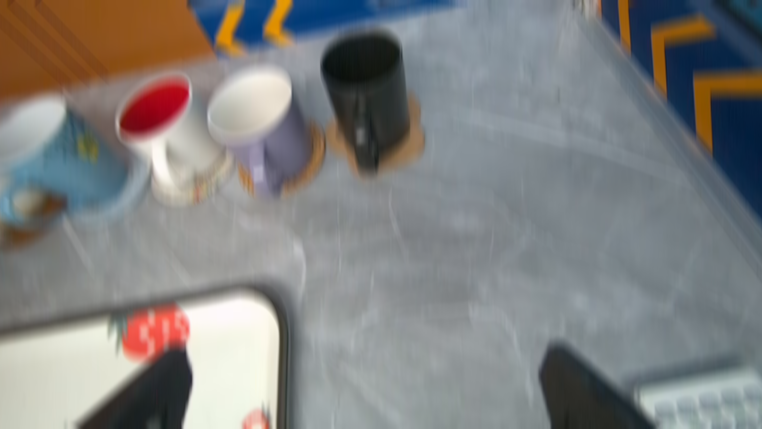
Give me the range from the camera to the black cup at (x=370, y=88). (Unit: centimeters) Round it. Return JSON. {"result_cm": 31}
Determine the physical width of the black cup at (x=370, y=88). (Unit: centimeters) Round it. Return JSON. {"result_cm": 7}
